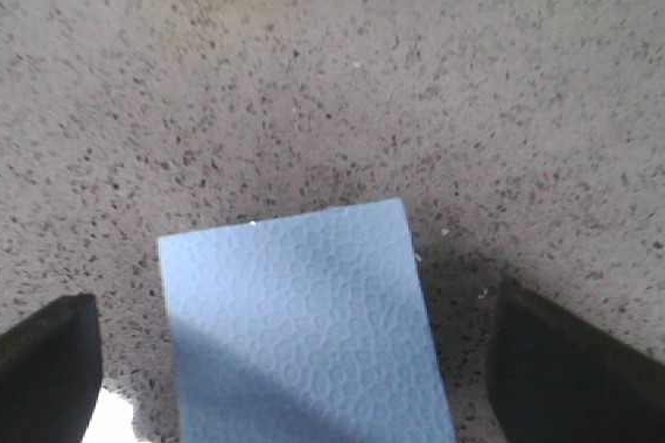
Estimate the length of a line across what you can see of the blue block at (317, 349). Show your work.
Physical span ≈ 5.7 cm
Edge pixels: (178, 373), (430, 331)
Span in the image = sqrt((430 - 178)^2 + (373 - 331)^2) = 255 px
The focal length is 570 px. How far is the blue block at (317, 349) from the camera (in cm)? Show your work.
Distance = focal length * physical span / span in the image = 570 * 5.7 / 255 = 12.7 cm
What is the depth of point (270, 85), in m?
0.210
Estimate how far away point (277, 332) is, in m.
0.130
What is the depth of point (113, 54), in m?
0.212
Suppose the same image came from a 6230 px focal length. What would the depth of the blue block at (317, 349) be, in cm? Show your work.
Distance = focal length * physical span / span in the image = 6230 * 5.7 / 255 = 139.3 cm
